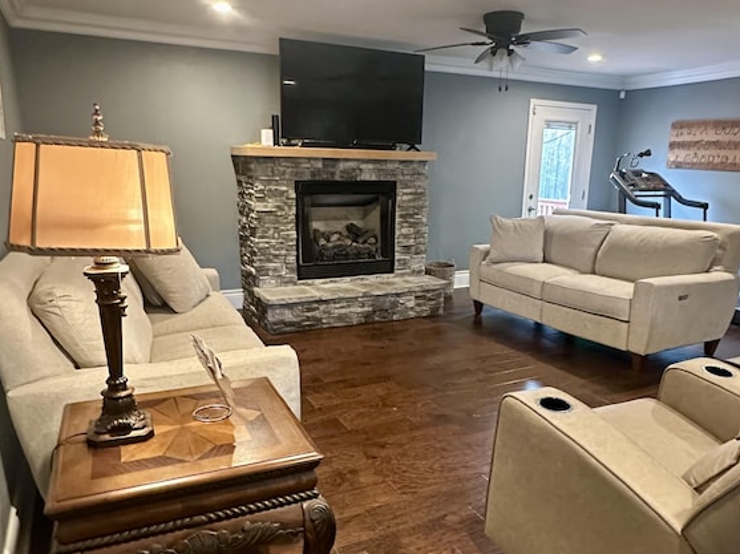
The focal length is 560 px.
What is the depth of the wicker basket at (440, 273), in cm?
546.1
